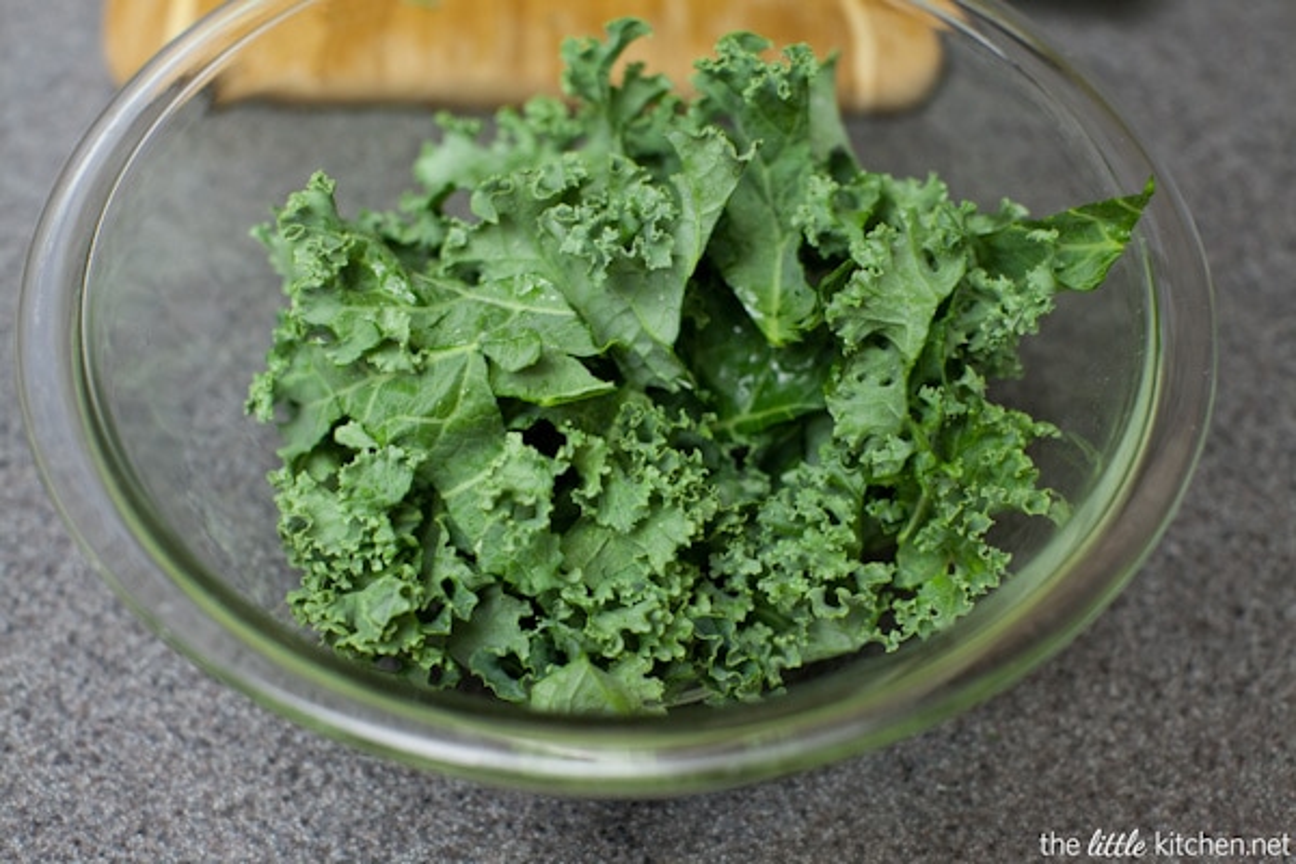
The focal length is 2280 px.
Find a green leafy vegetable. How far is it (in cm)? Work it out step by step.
Position in the image: (657, 389)
Edge pixels: (281, 454), (1124, 247)
Apparent span = sqrt((1124 - 281)^2 + (454 - 247)^2) = 868 px
Real span ≈ 19.0 cm
Distance from the camera = focal length * real span / apparent span = 2280 * 19.0 / 868 = 49.9 cm
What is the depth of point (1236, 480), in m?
0.602
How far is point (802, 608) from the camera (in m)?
0.496
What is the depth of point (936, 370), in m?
0.502
